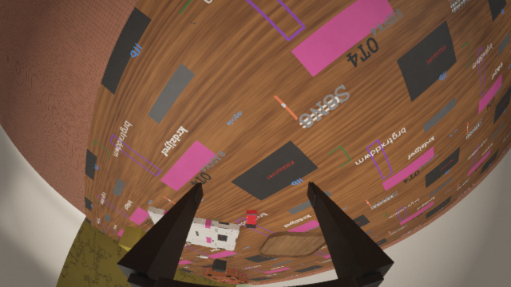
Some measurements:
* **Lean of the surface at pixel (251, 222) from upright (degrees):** 90
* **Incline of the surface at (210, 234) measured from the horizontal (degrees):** 0
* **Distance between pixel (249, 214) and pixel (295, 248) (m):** 0.227
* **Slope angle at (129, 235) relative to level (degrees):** 90
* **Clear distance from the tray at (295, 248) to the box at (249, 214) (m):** 0.057
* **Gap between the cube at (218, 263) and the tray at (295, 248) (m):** 0.161
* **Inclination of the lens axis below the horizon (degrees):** 53
